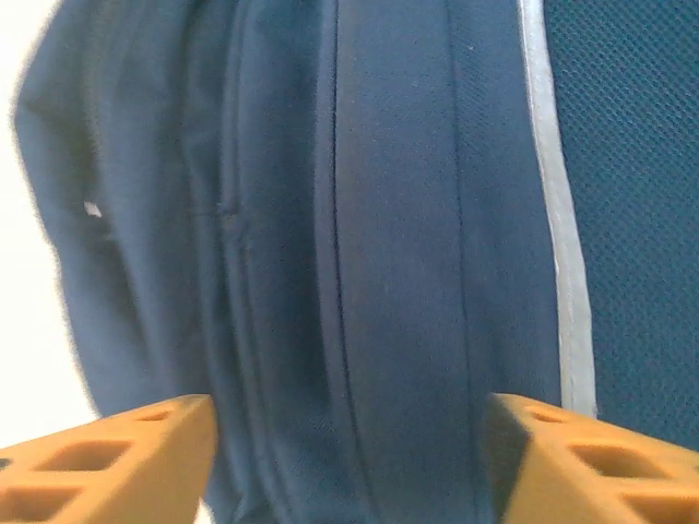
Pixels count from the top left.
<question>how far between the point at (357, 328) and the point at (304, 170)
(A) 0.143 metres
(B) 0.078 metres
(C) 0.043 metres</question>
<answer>(C)</answer>
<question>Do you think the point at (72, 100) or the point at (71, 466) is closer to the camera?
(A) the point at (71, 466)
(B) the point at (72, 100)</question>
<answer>(A)</answer>
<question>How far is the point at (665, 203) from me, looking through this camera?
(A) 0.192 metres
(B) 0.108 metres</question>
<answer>(B)</answer>
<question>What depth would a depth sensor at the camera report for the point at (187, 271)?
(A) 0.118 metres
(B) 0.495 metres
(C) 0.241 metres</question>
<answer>(A)</answer>
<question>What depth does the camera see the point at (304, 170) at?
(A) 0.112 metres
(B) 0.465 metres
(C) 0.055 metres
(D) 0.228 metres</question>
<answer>(A)</answer>
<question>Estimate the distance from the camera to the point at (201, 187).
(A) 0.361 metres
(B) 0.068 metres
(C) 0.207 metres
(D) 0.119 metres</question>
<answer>(D)</answer>
